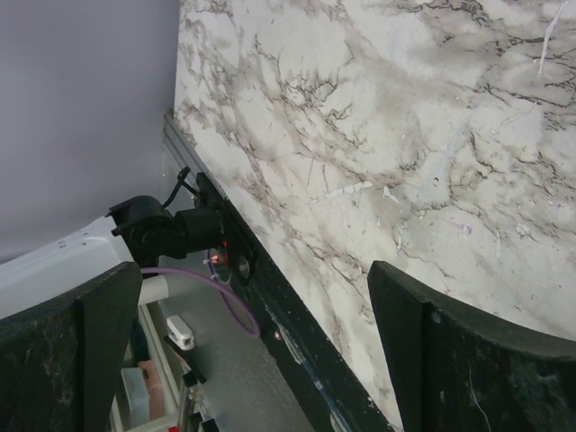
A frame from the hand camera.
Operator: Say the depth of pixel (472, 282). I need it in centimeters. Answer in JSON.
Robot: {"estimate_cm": 25.4}
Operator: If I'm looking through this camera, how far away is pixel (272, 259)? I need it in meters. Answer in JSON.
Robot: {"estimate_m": 0.475}
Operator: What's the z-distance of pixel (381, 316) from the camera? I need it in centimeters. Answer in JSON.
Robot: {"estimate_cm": 13.5}
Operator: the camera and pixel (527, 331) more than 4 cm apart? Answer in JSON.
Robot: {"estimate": true}
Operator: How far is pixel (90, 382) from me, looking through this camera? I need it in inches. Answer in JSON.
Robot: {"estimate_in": 4.1}
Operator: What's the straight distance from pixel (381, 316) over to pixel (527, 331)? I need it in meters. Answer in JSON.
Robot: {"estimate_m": 0.057}
